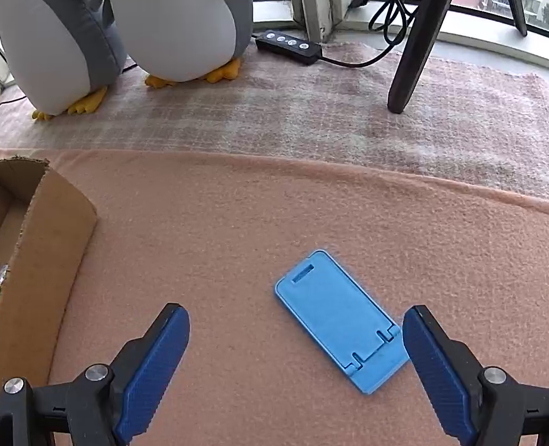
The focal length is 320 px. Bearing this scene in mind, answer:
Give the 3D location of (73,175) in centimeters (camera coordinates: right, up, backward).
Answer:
(-19.1, 4.4, -25.9)

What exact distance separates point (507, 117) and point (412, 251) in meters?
0.15

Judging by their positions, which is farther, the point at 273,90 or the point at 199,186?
the point at 273,90

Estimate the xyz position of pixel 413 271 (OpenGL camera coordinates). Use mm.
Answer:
(76, -27, -164)

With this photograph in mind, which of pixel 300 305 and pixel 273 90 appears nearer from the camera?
pixel 300 305

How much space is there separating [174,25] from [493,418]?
0.975 ft

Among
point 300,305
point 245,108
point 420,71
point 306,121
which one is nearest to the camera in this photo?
point 300,305

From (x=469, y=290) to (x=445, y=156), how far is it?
0.307 feet

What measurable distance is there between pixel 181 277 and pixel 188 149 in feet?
0.34

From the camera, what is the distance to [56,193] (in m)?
0.18

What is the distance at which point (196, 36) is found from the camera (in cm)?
22.8

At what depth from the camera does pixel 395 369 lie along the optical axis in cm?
14.1

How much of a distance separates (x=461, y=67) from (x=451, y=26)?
53 mm

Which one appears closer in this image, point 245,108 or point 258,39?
point 245,108

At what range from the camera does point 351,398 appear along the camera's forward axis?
0.14 metres

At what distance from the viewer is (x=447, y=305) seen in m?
0.15

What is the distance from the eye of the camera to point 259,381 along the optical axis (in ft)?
0.51

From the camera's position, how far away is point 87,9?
0.24m

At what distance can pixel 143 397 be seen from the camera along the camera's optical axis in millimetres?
73

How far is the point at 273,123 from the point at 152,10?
144 mm

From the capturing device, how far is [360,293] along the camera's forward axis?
161 millimetres

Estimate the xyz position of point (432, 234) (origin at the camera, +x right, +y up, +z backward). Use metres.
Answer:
(0.092, -0.007, -0.170)

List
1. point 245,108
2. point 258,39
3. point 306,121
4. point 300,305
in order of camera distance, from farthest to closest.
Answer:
point 258,39 → point 245,108 → point 306,121 → point 300,305
